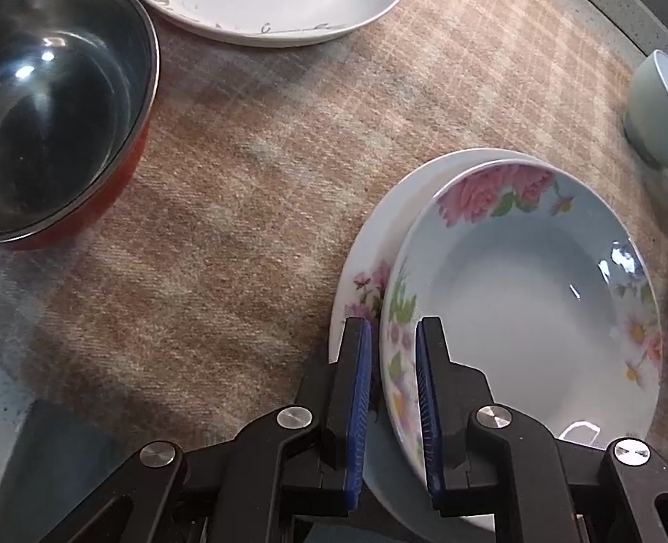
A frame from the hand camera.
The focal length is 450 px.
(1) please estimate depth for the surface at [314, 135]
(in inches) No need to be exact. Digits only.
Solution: 8
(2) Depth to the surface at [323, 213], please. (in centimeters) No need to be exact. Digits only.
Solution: 21
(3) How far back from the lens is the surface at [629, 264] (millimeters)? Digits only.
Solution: 219
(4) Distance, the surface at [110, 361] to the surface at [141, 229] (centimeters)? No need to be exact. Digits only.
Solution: 6
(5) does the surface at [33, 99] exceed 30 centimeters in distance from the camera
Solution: no
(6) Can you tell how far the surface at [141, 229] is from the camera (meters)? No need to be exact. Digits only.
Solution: 0.18
